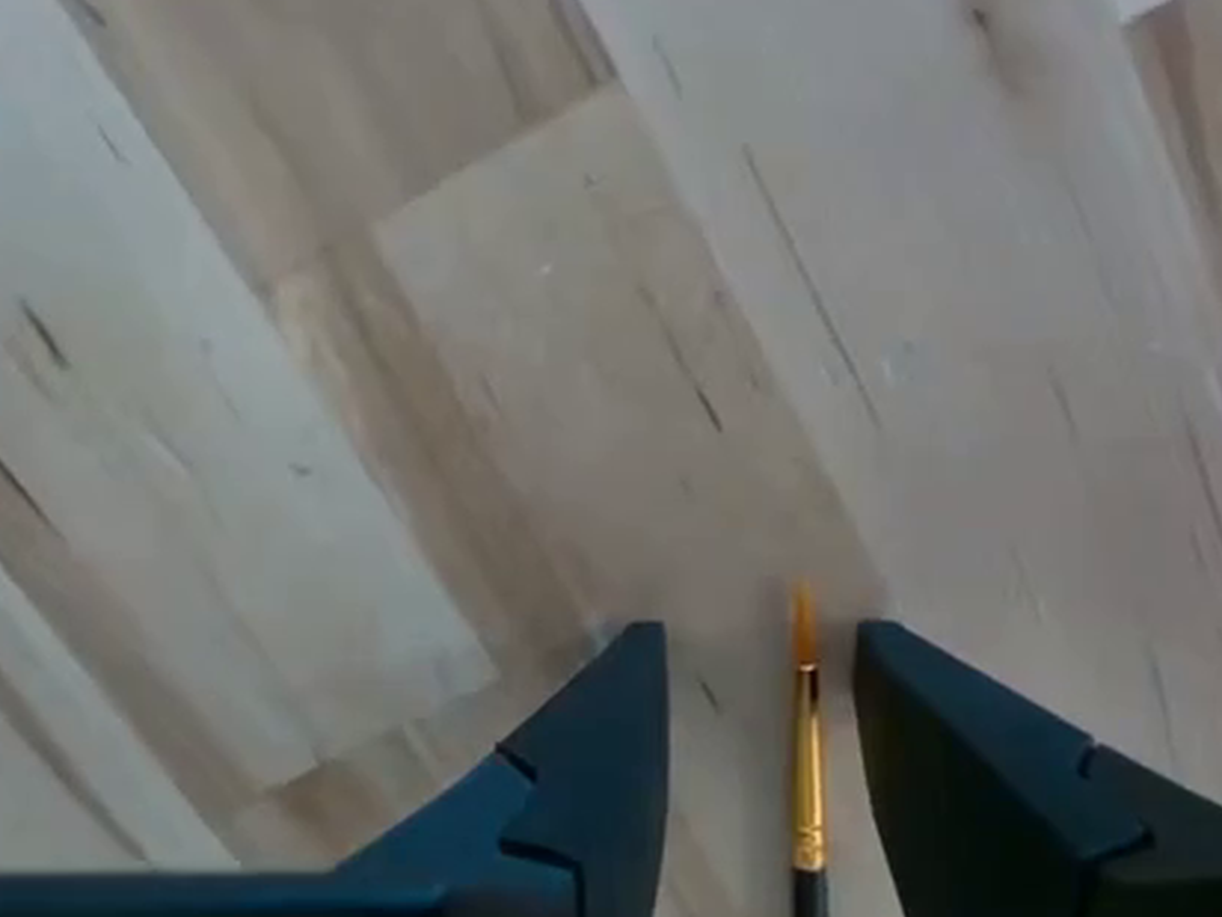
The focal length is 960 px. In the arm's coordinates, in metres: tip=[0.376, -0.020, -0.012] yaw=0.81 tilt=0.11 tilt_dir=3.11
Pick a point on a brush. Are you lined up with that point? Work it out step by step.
Brush: pixel (808, 790)
Going straight down, the gripper lands at: (779, 649)
Offset right in the picture ≈ 0.005 m
Offset up in the picture ≈ -0.018 m
Picture right, in the arm's axes = (cos(yaw), sin(yaw)) = (cos(0.81), sin(0.81)) = (0.689, 0.724)
Picture up, in the arm's axes = (-sin(yaw), cos(yaw)) = (-0.724, 0.689)
Move = offset right * picture right + offset up * picture up = 0.005 * (0.689, 0.724) + (-0.018) * (-0.724, 0.689) = (0.016, -0.009) m
New position = tip + move = (0.376, -0.020) + (0.016, -0.009) = (0.392, -0.029) m
Distance to move = sqrt(0.016^2 + (-0.009)^2) = 0.018 m
Lined up (within 0.02 m)? 0.018 < 0.02, so yes
